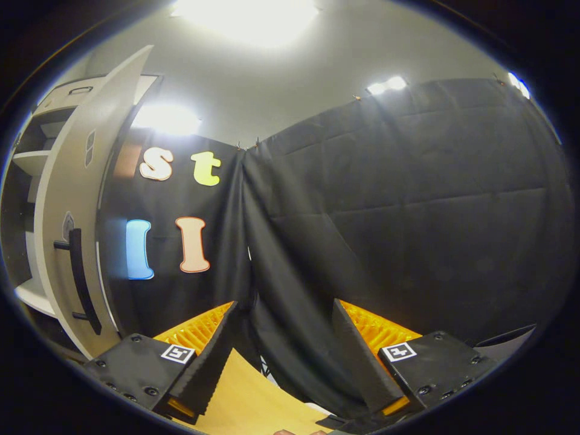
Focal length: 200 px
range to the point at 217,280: 92.7 cm.
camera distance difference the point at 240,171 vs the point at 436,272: 81.5 cm.
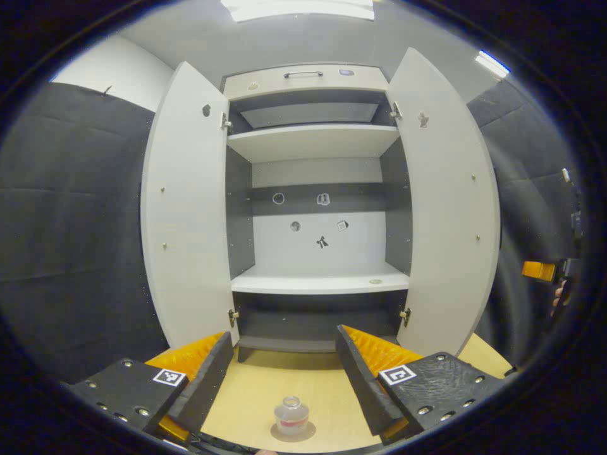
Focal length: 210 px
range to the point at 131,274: 71.6 cm.
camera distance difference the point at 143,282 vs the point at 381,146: 17.7 cm.
